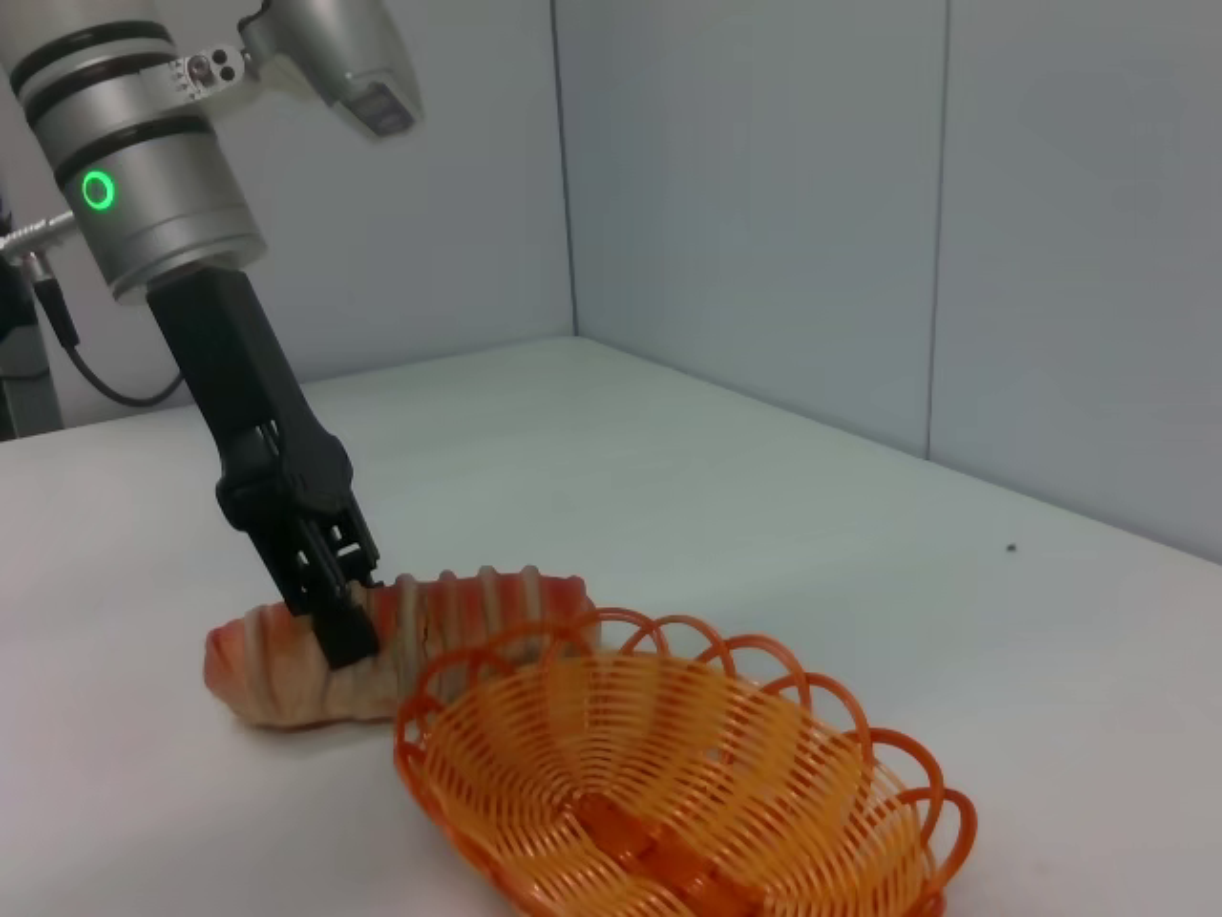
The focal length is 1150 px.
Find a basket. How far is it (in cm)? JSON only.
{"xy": [634, 782], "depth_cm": 36.8}
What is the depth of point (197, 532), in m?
0.631
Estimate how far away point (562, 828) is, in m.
0.351
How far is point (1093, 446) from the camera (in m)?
0.576
